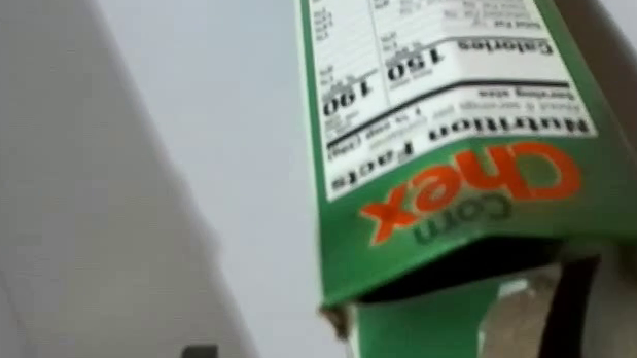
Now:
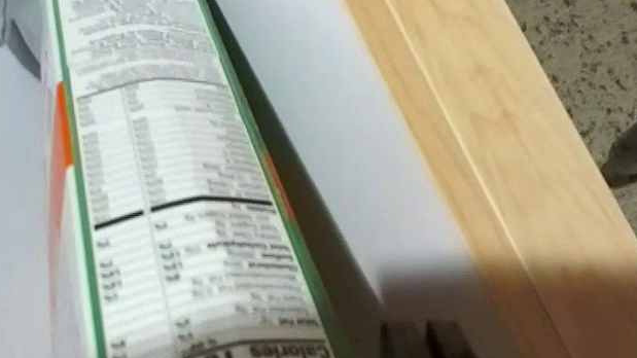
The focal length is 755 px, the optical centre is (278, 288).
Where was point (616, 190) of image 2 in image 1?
out of view
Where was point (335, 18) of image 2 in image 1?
out of view
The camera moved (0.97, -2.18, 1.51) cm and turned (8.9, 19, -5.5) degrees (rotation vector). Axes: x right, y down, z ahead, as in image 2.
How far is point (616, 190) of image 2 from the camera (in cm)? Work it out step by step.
Same point in image 1: out of view, so can't triangulate
Depth by eye ≈ 65.7 cm
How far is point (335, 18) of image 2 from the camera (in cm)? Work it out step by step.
Same point in image 1: out of view, so can't triangulate
Depth by eye ≈ 24.9 cm
